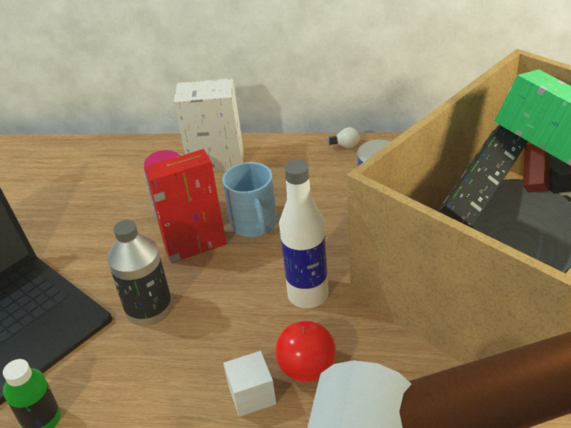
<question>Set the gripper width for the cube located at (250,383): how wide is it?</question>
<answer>Approximately 5.3 centimeters</answer>
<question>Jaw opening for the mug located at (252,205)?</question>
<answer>Approximately 7.6 centimeters</answer>
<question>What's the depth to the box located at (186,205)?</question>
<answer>Approximately 108.6 centimeters</answer>
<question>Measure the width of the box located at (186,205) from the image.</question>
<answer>Approximately 9.5 centimeters</answer>
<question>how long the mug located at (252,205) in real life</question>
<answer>Approximately 11.9 centimeters</answer>
